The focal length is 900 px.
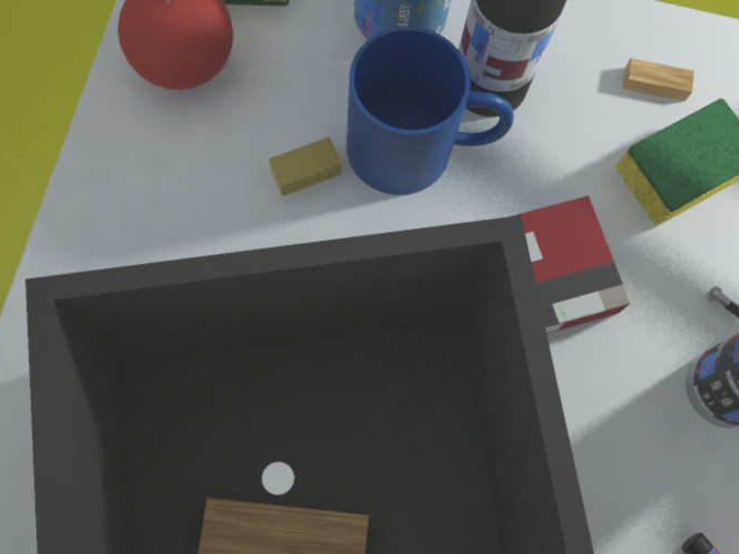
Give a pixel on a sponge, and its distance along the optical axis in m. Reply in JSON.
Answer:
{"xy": [690, 161], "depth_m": 0.642}

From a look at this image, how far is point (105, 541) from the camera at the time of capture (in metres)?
0.496

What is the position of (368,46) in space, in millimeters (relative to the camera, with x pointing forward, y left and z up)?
(587, 0, 151)

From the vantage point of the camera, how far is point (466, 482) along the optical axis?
0.601 m

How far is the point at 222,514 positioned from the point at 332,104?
0.312 meters

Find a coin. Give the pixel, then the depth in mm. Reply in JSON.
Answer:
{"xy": [277, 478], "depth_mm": 594}

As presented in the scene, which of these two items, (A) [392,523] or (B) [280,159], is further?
(B) [280,159]

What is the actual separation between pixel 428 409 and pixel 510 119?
20.6cm

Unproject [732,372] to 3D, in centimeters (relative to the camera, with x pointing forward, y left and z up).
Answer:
(55.6, -22.6, -5.9)

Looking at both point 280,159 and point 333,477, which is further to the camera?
point 280,159

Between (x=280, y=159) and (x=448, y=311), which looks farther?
(x=280, y=159)

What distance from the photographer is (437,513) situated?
0.594 metres

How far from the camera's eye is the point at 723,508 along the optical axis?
606mm

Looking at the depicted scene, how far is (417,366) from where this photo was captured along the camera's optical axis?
623 mm

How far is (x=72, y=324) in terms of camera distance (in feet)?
1.596

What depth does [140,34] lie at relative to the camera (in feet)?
2.027

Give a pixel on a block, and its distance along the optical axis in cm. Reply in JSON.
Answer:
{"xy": [306, 166], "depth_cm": 64.6}

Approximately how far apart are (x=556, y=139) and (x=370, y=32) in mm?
164

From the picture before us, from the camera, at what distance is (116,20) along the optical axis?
69.6 cm

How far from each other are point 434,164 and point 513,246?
0.552 ft
